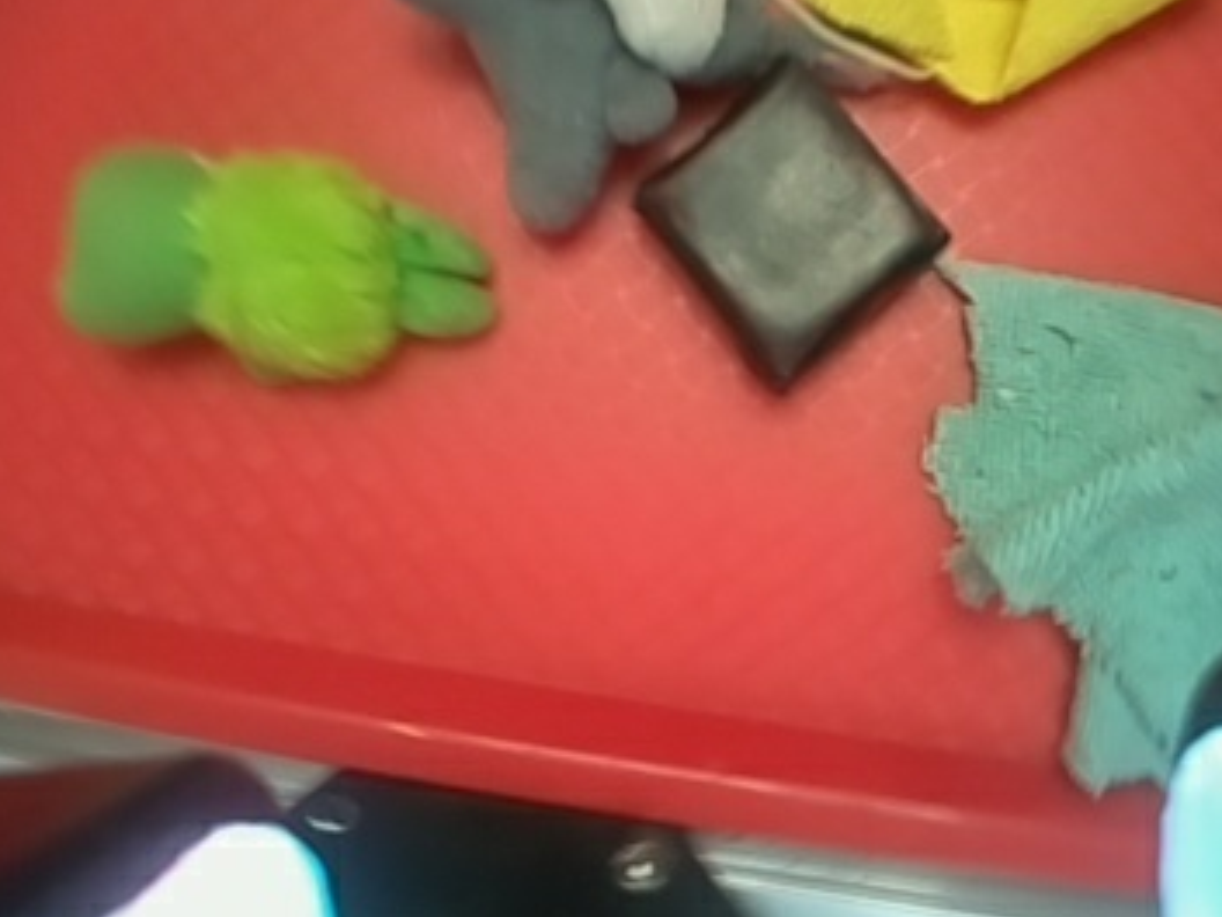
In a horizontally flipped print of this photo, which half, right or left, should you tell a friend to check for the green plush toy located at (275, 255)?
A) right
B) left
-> A
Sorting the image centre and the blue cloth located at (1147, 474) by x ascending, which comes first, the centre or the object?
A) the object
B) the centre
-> B
